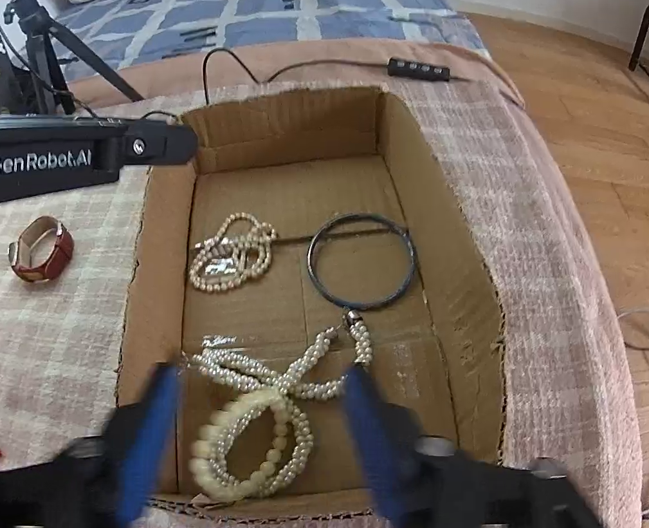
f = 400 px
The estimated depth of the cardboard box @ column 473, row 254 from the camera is 19.3 centimeters.
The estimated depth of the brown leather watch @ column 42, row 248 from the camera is 27.6 centimeters.
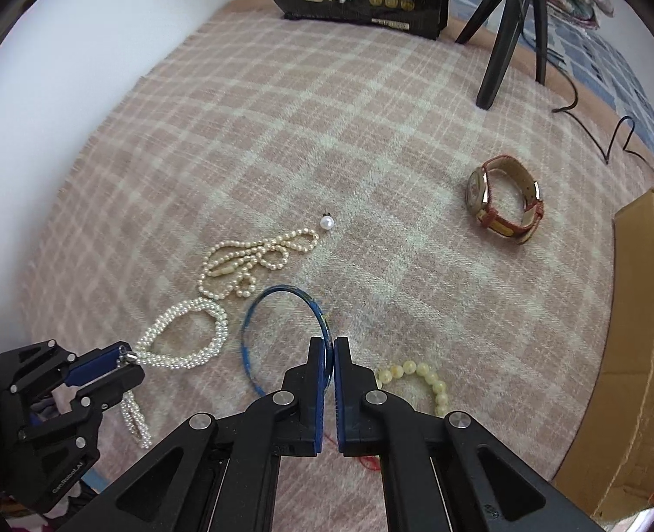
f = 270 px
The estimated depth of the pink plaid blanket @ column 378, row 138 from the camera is 17.3 centimeters.
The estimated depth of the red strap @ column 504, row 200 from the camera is 15.0 centimeters.
